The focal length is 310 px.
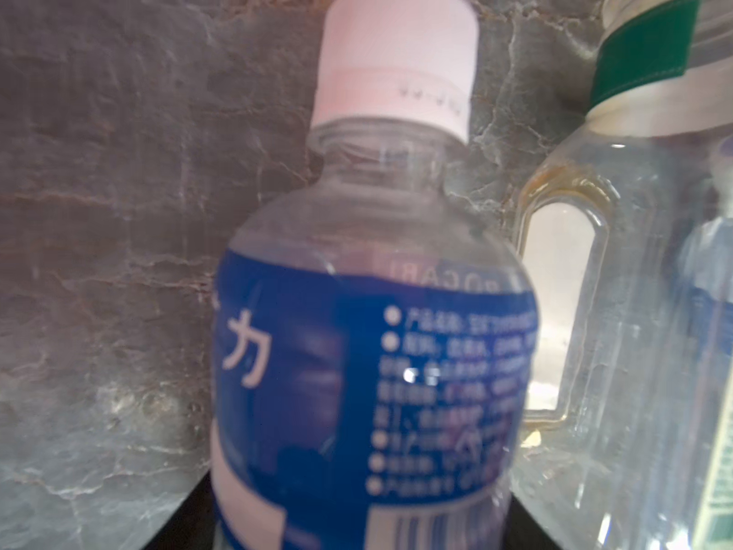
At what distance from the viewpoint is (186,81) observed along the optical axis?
0.084 metres

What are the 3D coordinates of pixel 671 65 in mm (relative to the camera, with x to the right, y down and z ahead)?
(74, -48, 80)

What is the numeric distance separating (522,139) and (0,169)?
0.518 feet

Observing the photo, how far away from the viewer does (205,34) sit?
8.4 centimetres

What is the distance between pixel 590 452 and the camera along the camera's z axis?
14.5cm

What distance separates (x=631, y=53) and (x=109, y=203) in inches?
5.80

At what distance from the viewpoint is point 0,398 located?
0.080 m

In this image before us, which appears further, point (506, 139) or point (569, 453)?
point (569, 453)

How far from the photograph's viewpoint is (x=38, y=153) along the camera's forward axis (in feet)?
0.250

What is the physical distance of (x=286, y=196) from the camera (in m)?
0.095

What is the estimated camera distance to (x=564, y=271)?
125 mm

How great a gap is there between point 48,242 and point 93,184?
0.062 feet

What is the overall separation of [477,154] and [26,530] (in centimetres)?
18.0

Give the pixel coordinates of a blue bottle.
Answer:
(368, 363)

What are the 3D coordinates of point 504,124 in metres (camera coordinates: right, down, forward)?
(0.048, -0.050, 0.112)

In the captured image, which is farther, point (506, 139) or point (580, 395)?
point (580, 395)

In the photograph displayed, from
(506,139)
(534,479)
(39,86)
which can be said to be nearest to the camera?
(39,86)

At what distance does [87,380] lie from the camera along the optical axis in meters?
0.086
